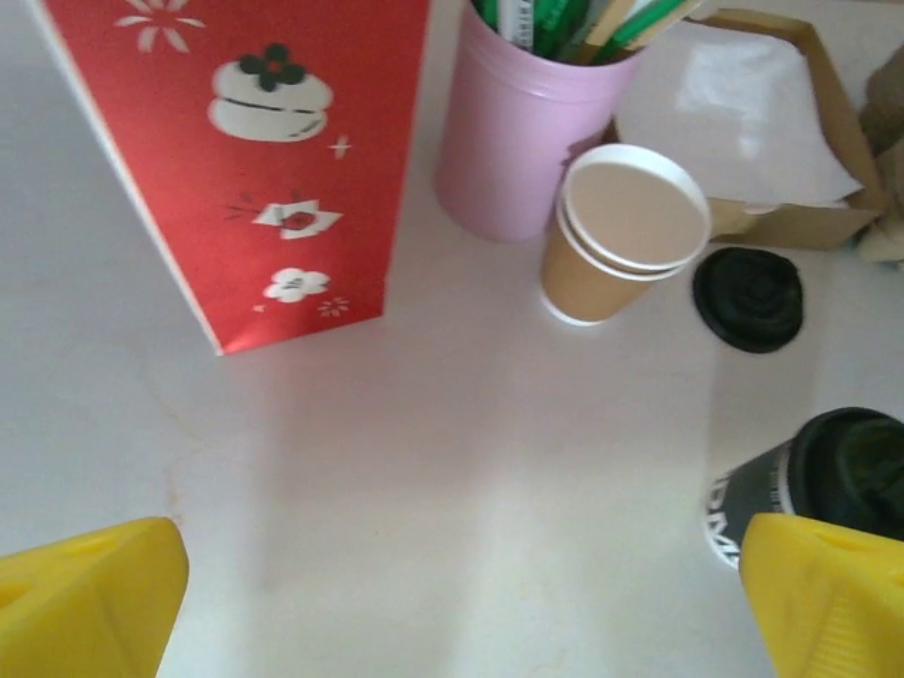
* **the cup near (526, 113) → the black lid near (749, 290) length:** 22.4 centimeters
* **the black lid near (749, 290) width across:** 7.9 centimeters
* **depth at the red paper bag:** 19.5 centimeters
